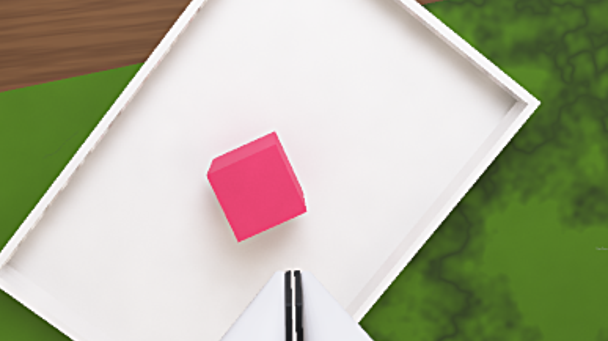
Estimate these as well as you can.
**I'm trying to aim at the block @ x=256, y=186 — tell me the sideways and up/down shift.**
0.014 m left, 0.003 m up

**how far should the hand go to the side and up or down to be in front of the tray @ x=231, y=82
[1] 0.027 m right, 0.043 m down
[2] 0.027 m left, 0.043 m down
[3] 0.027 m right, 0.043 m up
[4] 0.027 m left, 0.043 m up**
[4] 0.027 m left, 0.043 m up

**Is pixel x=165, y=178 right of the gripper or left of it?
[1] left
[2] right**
[1] left

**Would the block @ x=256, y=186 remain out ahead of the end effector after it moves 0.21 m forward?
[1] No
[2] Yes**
[1] No

